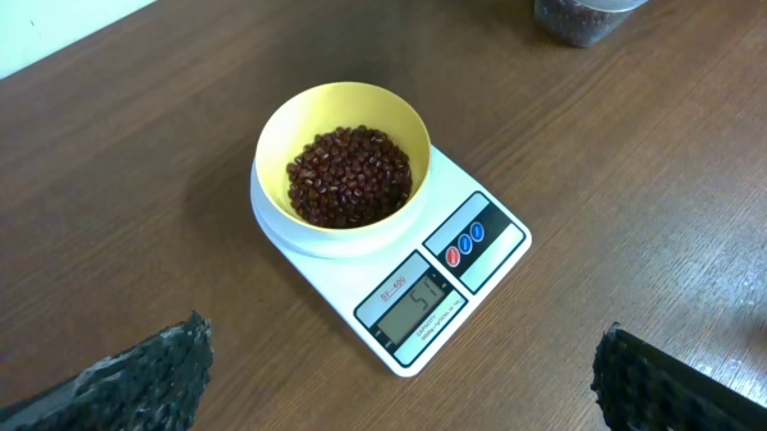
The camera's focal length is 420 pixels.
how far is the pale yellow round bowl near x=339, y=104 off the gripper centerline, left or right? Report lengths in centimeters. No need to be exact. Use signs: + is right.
-5
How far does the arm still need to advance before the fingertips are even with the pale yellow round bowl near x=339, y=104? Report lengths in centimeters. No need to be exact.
25
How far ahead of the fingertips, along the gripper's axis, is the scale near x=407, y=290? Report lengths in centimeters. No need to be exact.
18
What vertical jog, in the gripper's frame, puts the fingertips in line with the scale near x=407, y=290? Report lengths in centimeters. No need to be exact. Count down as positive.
12
